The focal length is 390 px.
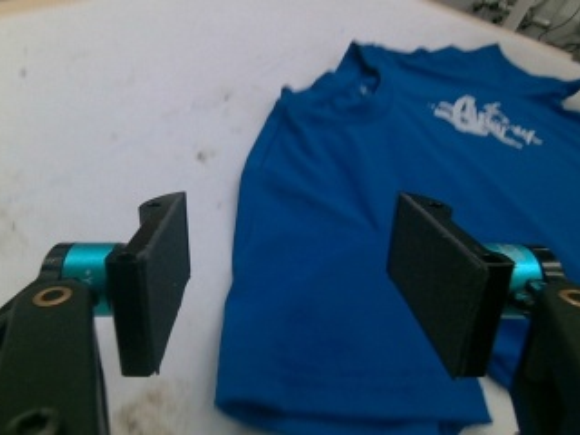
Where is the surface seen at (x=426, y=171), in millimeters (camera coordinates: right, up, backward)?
(97, 33, -291)

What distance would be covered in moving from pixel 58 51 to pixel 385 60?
290mm

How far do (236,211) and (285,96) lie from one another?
0.123m

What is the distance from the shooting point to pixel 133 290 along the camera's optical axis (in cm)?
7.3

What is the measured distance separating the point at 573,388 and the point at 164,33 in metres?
0.391

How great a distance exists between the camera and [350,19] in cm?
47.8

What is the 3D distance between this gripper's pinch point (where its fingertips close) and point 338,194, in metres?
0.141

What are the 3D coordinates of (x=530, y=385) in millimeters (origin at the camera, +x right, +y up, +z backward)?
(43, -30, -74)

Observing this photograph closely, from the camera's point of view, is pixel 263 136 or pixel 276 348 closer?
pixel 276 348

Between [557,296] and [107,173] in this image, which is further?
[107,173]

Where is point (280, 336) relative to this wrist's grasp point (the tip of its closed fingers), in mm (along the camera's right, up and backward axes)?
(-5, -52, -67)

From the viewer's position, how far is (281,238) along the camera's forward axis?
0.215m

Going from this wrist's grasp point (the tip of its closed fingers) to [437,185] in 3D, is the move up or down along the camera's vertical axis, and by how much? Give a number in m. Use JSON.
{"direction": "up", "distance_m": 0.024}

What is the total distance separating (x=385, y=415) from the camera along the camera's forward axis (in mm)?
168

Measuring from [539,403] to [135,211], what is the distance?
0.627 ft

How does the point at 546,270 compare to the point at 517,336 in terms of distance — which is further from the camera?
the point at 517,336

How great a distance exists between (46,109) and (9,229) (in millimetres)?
105

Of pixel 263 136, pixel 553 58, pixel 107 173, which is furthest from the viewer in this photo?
pixel 553 58

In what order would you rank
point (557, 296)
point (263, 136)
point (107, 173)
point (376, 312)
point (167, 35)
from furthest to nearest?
point (167, 35) > point (263, 136) > point (107, 173) > point (376, 312) > point (557, 296)

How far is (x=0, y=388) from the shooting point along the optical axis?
47 mm

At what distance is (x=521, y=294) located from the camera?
8.1cm

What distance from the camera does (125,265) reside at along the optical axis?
7.2 centimetres

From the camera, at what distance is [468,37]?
0.517 metres

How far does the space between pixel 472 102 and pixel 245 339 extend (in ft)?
1.062

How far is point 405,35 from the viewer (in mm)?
475

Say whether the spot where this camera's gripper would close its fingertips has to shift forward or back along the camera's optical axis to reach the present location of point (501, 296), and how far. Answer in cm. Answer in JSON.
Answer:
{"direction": "back", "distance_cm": 3.6}

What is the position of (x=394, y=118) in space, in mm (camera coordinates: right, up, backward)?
(84, 81, -330)
